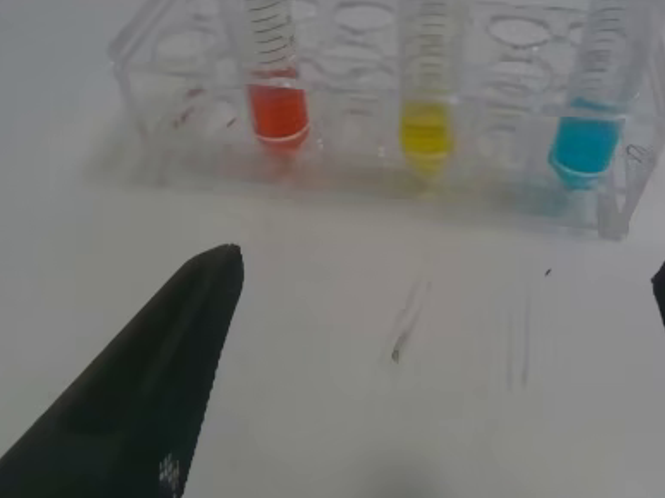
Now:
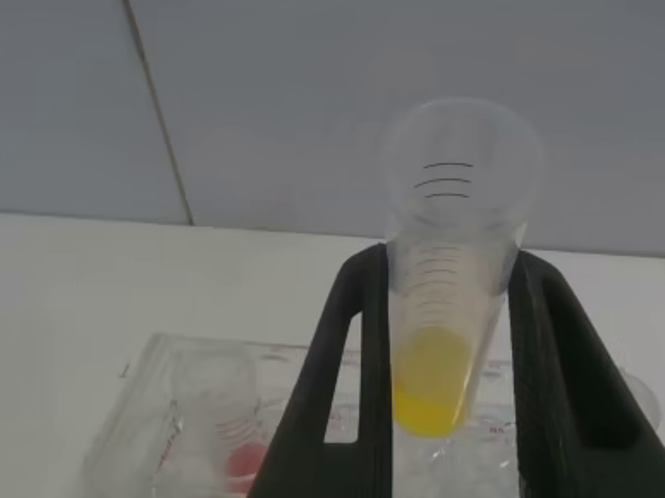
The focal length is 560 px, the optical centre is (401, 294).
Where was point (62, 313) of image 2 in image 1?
[84, 23]
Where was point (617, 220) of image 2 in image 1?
out of view
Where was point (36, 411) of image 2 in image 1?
[63, 93]
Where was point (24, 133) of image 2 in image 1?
out of view
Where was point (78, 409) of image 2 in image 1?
[103, 93]
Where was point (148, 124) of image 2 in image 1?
out of view
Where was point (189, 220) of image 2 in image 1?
out of view
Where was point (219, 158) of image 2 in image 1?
out of view
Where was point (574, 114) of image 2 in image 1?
out of view
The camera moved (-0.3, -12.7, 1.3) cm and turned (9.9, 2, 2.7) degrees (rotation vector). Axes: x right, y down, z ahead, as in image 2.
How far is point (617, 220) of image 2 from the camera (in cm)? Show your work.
Same point in image 1: out of view, so can't triangulate
Estimated depth ~ 42.8 cm
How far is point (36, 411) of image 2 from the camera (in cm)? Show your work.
Same point in image 1: (63, 93)
Lens distortion: small
Without the rotation = (63, 93) rotated by (-9.9, -2, -2.7) degrees = (44, 210)
Parallax in y = 210 - 411 = -201 px
Pixels from centre = 210 - 294 = -84 px
Depth = (focal length * move down - pixels from centre * move ahead) / parallax = (560 * (-12.7) - (-84) * 1.3) / (-201) = (-7112 - (-109.2)) / (-201) = -7002.8 / (-201) = 34.8 cm
